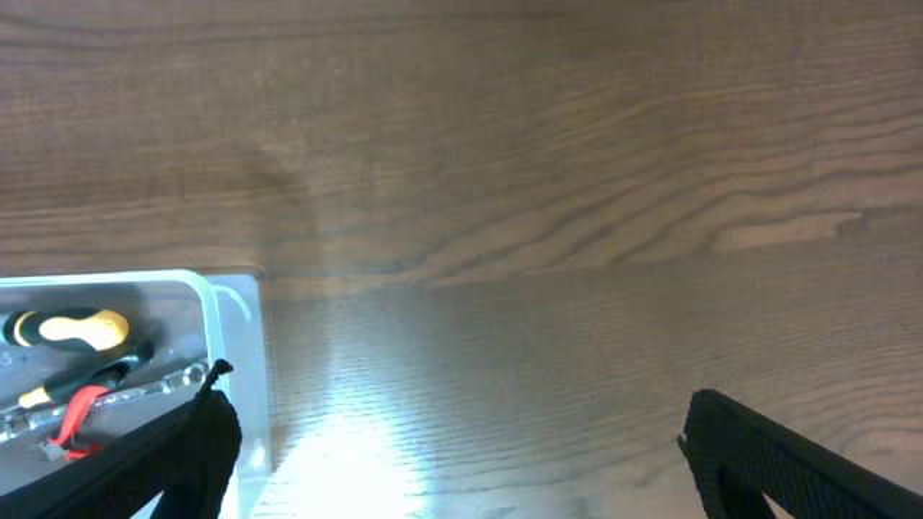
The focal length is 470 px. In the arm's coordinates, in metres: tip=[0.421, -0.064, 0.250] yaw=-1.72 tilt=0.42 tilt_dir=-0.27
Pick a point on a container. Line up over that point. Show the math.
Container: pixel (188, 309)
Going straight down, the gripper lands at: (441, 299)
Error right in the image ≈ -0.190 m
Error up in the image ≈ -0.007 m
Image right, in the arm's axes = (cos(yaw), sin(yaw)) = (cos(-1.72), sin(-1.72)) = (-0.149, -0.989)
Image up, in the arm's axes = (-sin(yaw), cos(yaw)) = (0.989, -0.149)
Move = error right × image right + error up × image up = -0.190 × (-0.149, -0.989) + (-0.007) × (0.989, -0.149) = (0.021, 0.189) m
Goal = tip + move = (0.421, -0.064) + (0.021, 0.189) = (0.442, 0.125) m
Distance to move = √(0.021² + 0.189²) = 0.190 m
Lined up already (within 0.02 m)? 0.190 ≥ 0.02, so no
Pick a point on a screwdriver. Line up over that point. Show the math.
Screwdriver: pixel (81, 330)
Going straight down, the gripper lands at: (441, 299)
Error right in the image ≈ -0.247 m
Error up in the image ≈ -0.019 m
Image right, in the arm's axes = (cos(yaw), sin(yaw)) = (cos(-1.72), sin(-1.72)) = (-0.149, -0.989)
Image up, in the arm's axes = (-sin(yaw), cos(yaw)) = (0.989, -0.149)
Move = error right × image right + error up × image up = -0.247 × (-0.149, -0.989) + (-0.019) × (0.989, -0.149) = (0.018, 0.247) m
Goal = tip + move = (0.421, -0.064) + (0.018, 0.247) = (0.439, 0.183) m
Distance to move = √(0.018² + 0.247²) = 0.248 m
Lined up already (within 0.02 m)? 0.248 ≥ 0.02, so no
